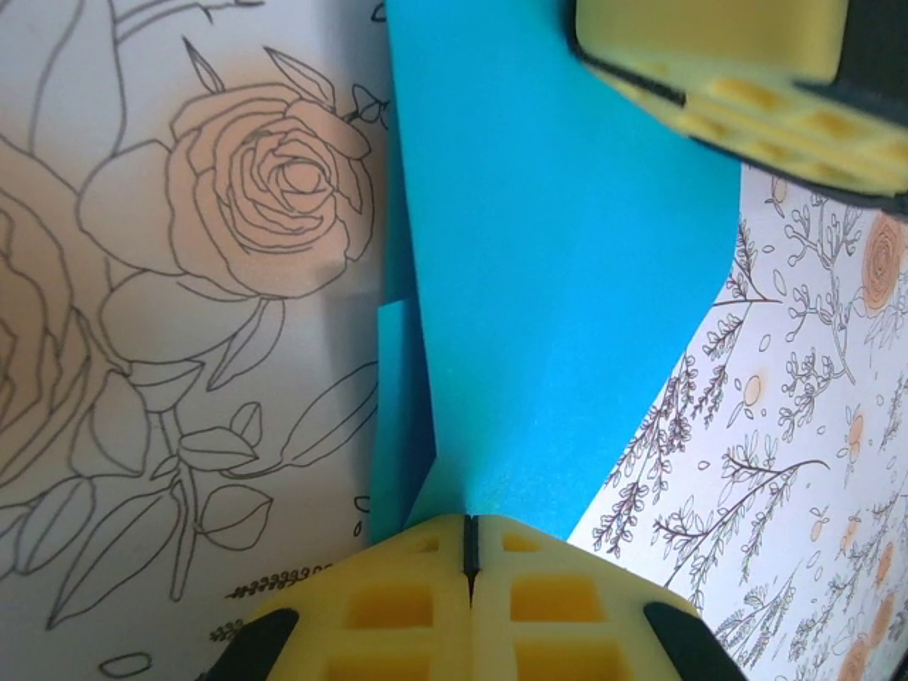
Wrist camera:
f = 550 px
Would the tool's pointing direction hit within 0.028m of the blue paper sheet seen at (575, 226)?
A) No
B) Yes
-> A
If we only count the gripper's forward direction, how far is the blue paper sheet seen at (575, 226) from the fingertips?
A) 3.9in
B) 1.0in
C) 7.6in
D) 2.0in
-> B
